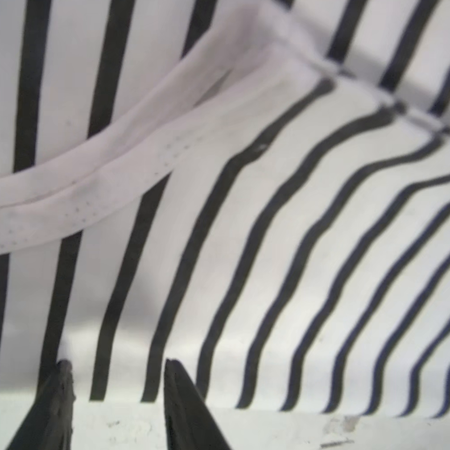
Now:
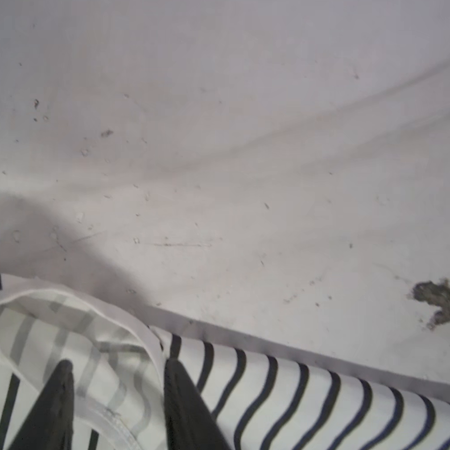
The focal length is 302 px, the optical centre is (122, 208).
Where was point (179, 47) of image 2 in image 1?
out of view
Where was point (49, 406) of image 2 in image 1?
on the gripper
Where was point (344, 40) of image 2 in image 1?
out of view
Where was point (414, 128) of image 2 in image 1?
out of view
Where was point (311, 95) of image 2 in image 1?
out of view
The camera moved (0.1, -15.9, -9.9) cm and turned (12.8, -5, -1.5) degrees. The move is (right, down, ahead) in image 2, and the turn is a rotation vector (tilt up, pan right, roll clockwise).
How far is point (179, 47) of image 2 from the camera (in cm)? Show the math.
Same point in image 1: out of view, so can't triangulate
Depth by eye ~ 13.8 cm
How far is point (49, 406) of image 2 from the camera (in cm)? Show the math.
Same point in image 1: it moves with the camera, so can't triangulate
Depth by eye ~ 7.4 cm
